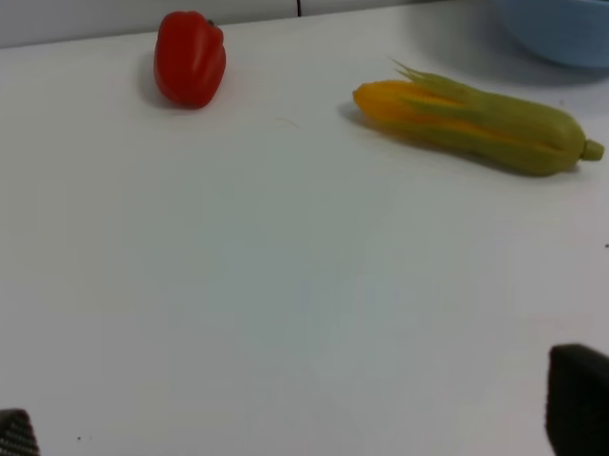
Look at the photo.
> Work out how far the point at <348, 439> is from the camera's viewpoint. [millimeters] A rough figure will do.
367 millimetres
> Which of the two, the point at <193, 114> or the point at <175, 379>, is further from the camera?
the point at <193, 114>
> distance from camera to the point at <238, 94> in millimeters? A rough figure will do.
575 millimetres
